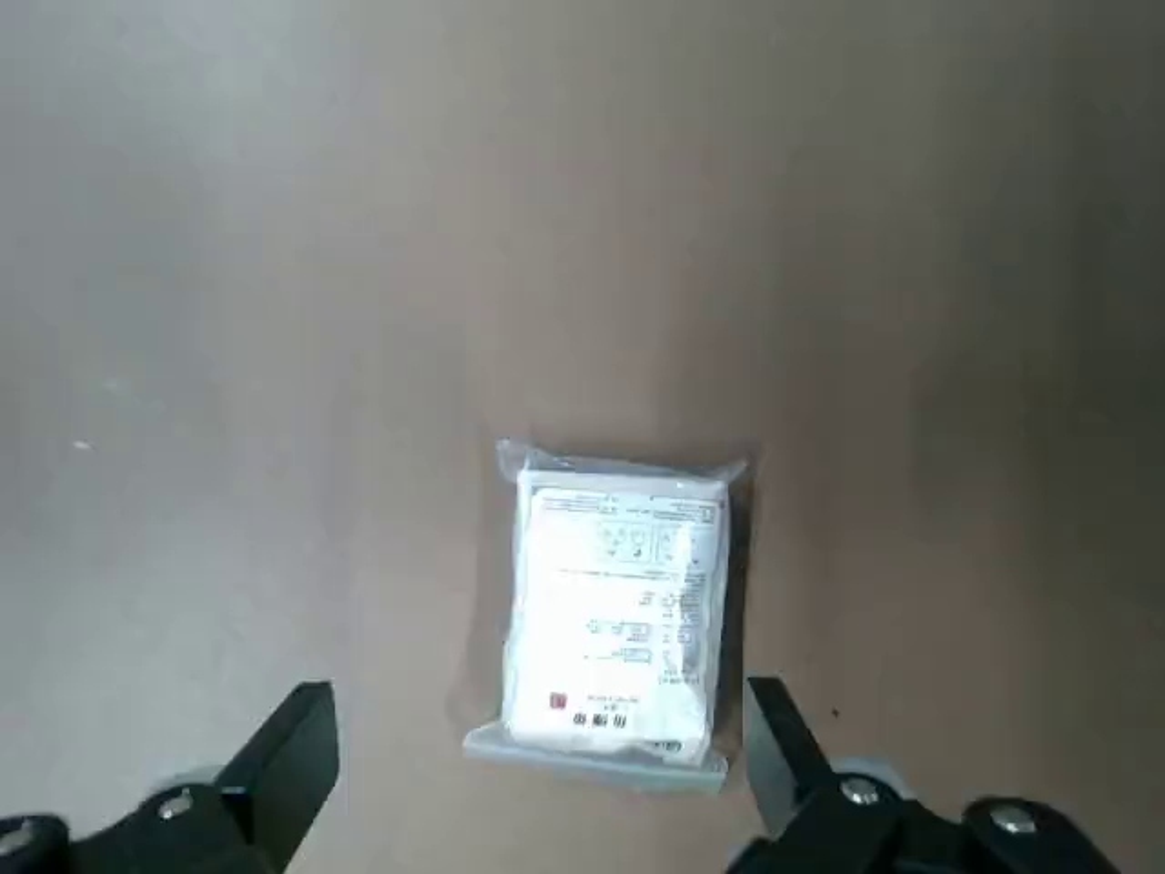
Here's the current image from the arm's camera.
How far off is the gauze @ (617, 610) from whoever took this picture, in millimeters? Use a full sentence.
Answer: Looking through the camera, the gauze @ (617, 610) is about 256 millimeters away.
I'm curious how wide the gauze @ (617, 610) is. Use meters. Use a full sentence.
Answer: The gauze @ (617, 610) measures 0.077 meters across.
